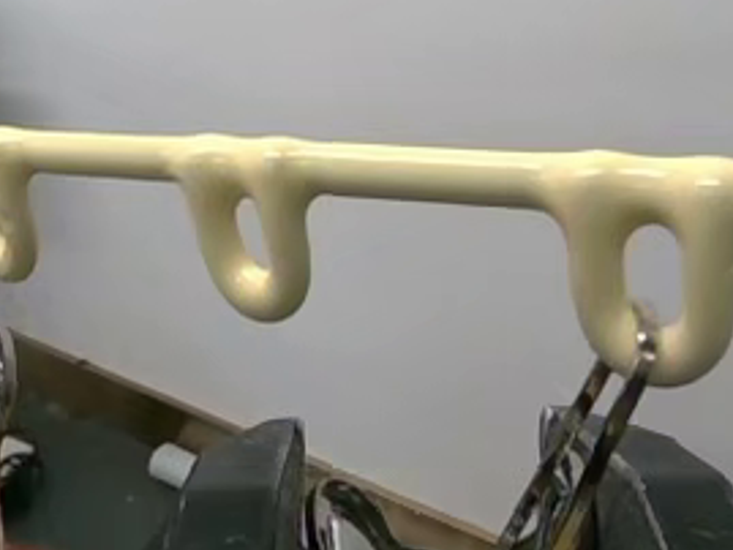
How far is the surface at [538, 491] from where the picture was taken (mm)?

Estimated at 93 millimeters.

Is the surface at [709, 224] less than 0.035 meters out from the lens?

Nope.

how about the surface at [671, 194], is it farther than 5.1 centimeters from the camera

Yep.

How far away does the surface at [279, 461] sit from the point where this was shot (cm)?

It's 8.6 centimeters away.

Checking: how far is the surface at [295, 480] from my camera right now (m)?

Looks like 0.085 meters.

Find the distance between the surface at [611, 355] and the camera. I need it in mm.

That's 92 millimeters.

